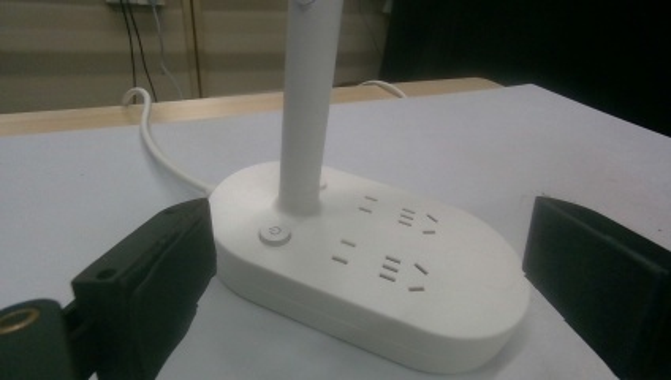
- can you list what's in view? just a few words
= white socket base with post, cords, table, dark gripper fingers
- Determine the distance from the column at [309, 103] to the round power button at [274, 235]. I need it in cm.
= 6.6
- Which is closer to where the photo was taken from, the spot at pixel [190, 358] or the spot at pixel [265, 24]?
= spot at pixel [190, 358]
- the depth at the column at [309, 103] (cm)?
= 15.5
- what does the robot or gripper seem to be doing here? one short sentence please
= it seems to be reaching its open gripper toward the white base with sockets.
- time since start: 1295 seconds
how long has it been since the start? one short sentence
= it's been 1295 seconds since the start.
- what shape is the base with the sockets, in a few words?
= a long rounded oval
